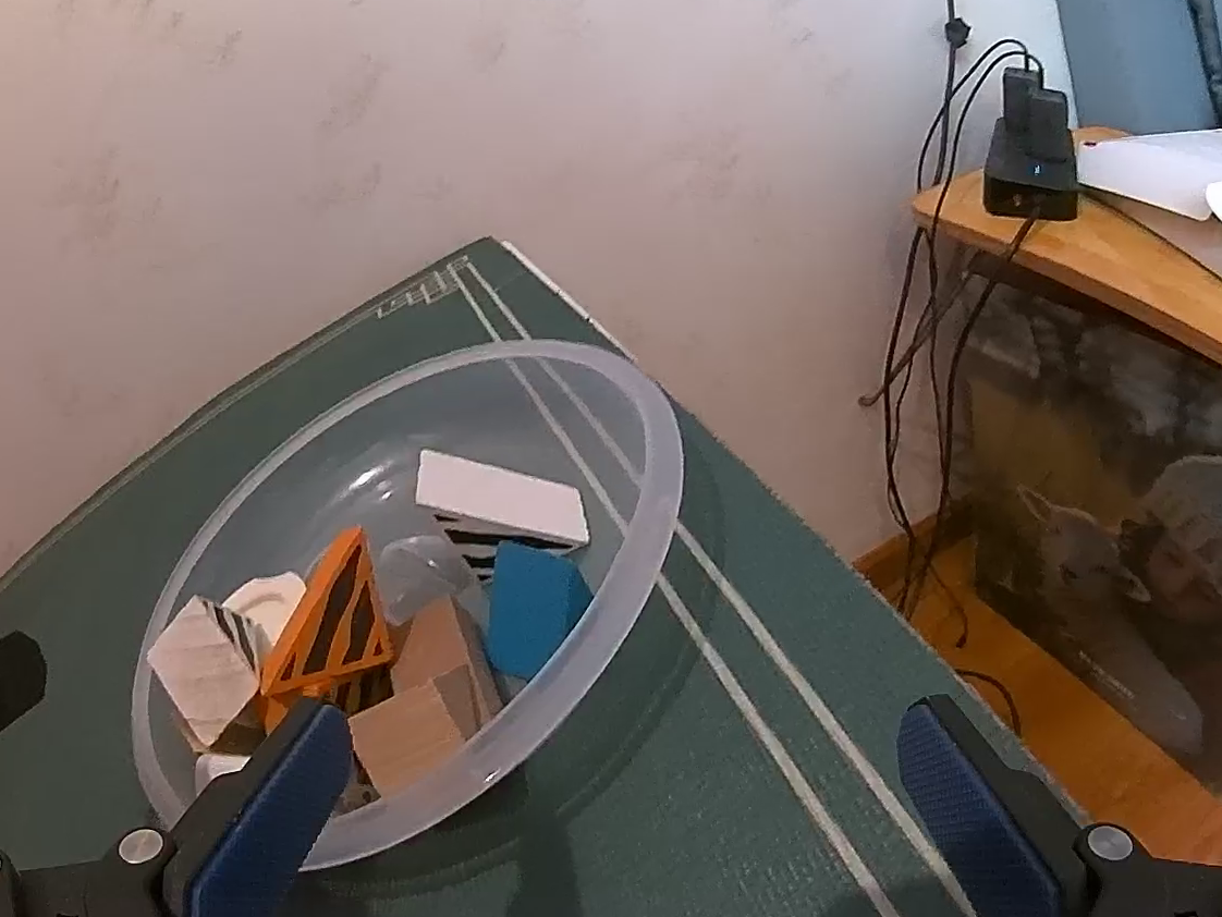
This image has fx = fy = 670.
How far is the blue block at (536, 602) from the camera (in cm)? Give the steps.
Actual size: about 3.6 cm
Edges: (517, 676), (550, 552)
Apparent size = sqrt((550 - 517)^2 + (676 - 552)^2) = 128 px
Depth = focal length * actual size / apparent size = 670 * 3.6 / 128 = 18.8 cm
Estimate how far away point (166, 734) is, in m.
0.182
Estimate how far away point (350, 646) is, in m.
0.178
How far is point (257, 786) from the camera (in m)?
0.077
